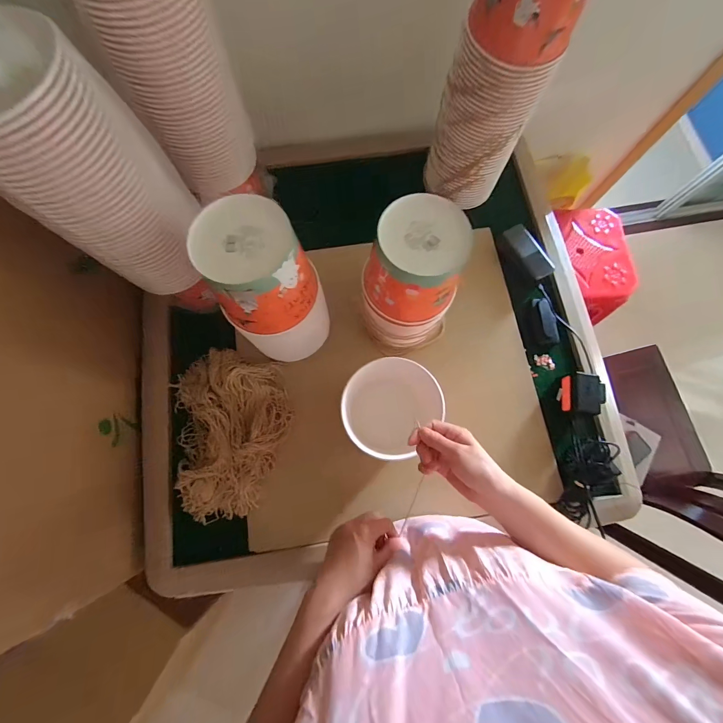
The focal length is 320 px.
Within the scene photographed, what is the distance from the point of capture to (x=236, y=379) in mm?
596

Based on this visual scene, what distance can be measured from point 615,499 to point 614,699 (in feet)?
1.709

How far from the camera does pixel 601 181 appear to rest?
1079mm

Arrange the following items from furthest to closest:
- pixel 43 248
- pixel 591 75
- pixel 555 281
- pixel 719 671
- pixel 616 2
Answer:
pixel 591 75
pixel 616 2
pixel 555 281
pixel 43 248
pixel 719 671

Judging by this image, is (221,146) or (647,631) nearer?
(647,631)

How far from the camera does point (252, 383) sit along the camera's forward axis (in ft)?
2.000

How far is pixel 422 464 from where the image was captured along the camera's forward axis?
1.357 ft

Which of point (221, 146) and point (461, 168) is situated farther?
point (461, 168)

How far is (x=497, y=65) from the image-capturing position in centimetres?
48.4

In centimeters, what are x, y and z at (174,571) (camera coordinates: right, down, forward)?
(-33.3, 37.3, 57.7)

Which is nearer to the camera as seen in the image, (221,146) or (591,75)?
(221,146)

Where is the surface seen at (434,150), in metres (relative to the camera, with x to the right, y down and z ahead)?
(0.155, -0.447, 0.688)

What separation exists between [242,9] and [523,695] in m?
1.094

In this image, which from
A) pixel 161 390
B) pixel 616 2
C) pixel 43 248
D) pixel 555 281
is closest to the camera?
pixel 43 248

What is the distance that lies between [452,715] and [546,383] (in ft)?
1.928

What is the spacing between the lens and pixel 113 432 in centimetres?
60.8

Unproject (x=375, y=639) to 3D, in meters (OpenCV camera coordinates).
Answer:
(0.012, 0.235, 0.275)

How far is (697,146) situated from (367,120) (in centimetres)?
190.3

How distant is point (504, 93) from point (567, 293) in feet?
1.324

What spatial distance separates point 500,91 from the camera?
0.511 meters

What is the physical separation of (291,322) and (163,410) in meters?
0.349

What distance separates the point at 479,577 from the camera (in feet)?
1.033

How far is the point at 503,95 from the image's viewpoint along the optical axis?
516 millimetres
